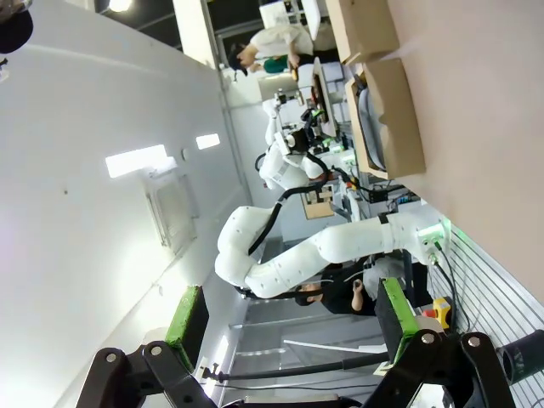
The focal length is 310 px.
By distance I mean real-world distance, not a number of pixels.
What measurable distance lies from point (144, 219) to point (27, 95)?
57.61 inches

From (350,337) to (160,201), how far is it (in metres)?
2.778

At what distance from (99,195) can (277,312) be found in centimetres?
304.5

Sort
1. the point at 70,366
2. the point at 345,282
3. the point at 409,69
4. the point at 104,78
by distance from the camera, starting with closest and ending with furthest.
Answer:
1. the point at 409,69
2. the point at 70,366
3. the point at 104,78
4. the point at 345,282

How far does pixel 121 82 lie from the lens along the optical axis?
2.399 meters

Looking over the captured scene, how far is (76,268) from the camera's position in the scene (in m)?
1.650

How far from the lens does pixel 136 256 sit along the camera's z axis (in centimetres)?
232.2

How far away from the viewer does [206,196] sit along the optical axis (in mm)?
4068

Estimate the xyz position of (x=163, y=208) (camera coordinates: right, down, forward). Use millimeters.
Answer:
(-1038, -14, 2847)

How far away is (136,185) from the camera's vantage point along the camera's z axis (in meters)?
2.483

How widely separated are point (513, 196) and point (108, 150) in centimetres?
246.6

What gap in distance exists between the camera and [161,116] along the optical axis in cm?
311.2

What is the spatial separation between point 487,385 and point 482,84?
1.200 ft

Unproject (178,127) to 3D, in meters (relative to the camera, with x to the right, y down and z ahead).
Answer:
(-1.122, -0.993, 3.499)

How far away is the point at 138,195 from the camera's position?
251.2cm

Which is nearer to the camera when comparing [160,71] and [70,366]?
[70,366]

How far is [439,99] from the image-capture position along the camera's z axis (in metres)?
0.435

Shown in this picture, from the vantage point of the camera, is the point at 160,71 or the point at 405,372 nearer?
the point at 405,372

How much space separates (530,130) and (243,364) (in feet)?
12.467

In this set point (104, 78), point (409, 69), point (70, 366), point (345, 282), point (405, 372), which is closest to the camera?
point (405, 372)

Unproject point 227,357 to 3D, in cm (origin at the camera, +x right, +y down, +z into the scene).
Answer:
(-54.2, 178.9, 345.1)

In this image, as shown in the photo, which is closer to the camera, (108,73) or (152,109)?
(108,73)

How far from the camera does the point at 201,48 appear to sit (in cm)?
516.6
